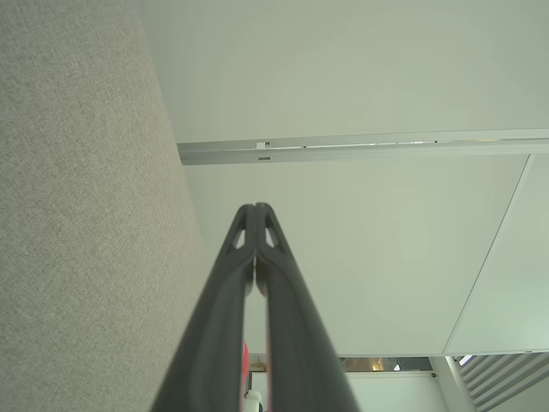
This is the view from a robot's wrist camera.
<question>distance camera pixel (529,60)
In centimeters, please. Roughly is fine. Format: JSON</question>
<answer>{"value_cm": 57}</answer>
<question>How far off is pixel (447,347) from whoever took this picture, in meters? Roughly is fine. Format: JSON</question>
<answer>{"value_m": 1.19}</answer>
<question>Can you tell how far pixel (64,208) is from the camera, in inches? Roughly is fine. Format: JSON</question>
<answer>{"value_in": 7}</answer>
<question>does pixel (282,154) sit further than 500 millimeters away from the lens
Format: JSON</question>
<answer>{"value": true}</answer>
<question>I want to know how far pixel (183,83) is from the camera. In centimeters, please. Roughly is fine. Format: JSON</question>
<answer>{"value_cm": 64}</answer>
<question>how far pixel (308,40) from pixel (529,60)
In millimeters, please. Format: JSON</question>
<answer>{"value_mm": 437}</answer>
